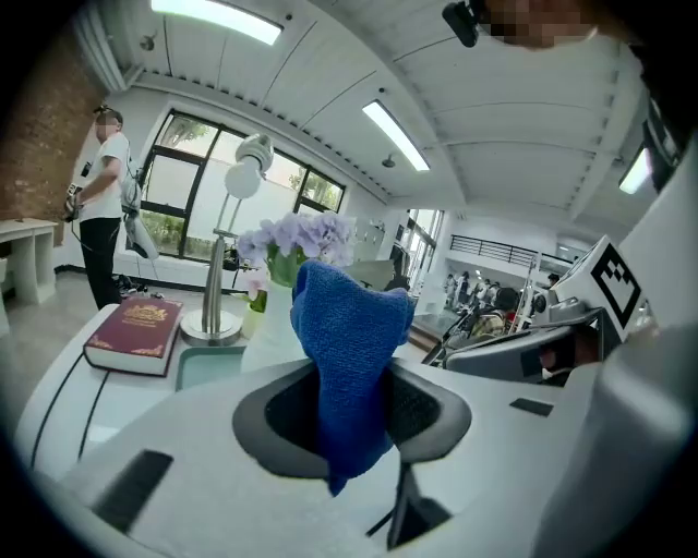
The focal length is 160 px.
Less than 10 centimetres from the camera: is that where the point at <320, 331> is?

yes

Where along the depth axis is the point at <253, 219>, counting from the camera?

roughly 243 centimetres

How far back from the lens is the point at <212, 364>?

roughly 24 centimetres

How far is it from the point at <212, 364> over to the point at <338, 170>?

roughly 351 centimetres

